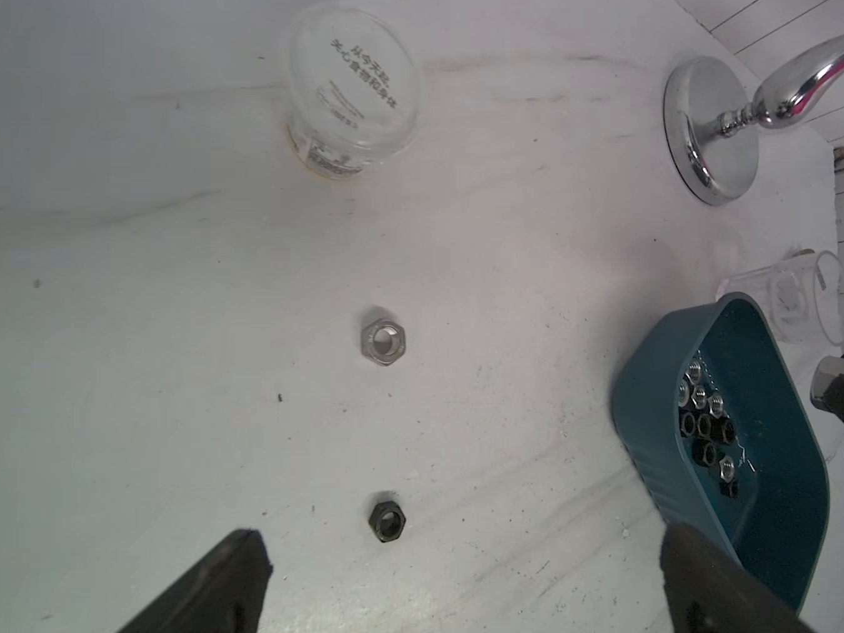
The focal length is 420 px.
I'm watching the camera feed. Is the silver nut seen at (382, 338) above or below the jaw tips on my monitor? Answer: Above.
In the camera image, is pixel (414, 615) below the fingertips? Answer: Yes.
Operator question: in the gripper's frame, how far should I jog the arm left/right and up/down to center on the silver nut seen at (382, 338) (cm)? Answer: Left by 4.1 cm / down by 4.3 cm.
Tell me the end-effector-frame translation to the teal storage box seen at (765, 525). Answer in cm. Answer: Right by 29.5 cm / down by 26.4 cm / forward by 20.3 cm.
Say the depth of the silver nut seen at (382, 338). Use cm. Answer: Around 25.3 cm.
